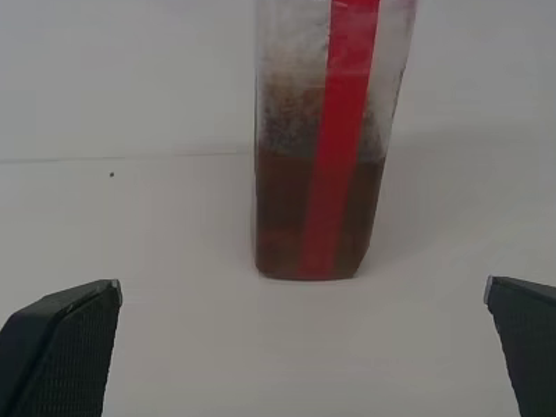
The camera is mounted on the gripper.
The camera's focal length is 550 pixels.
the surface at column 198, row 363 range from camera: 17.7 cm
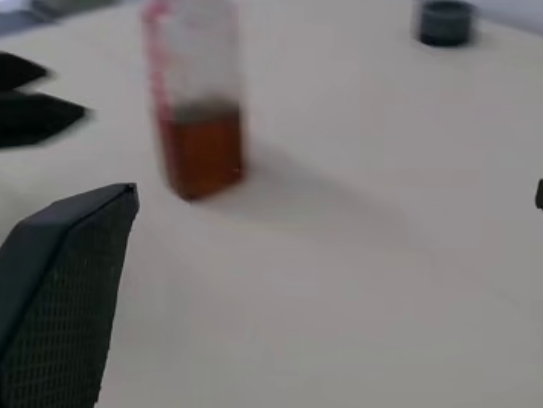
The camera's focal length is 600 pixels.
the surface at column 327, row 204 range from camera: 41.8 cm
